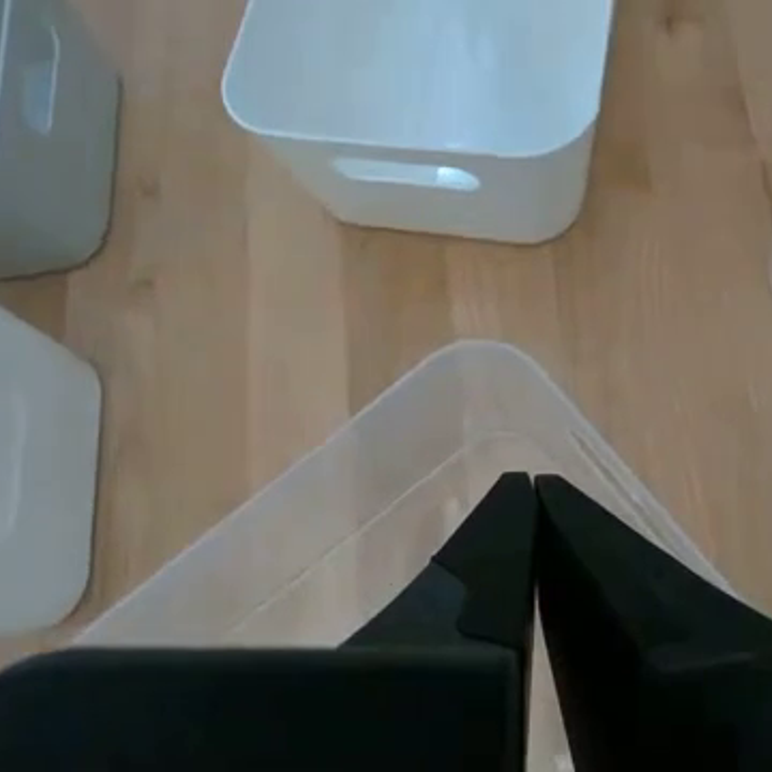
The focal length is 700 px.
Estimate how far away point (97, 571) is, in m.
0.30
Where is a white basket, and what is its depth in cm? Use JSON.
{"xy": [417, 99], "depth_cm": 33.4}
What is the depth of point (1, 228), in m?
0.29
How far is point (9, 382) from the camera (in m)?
0.26
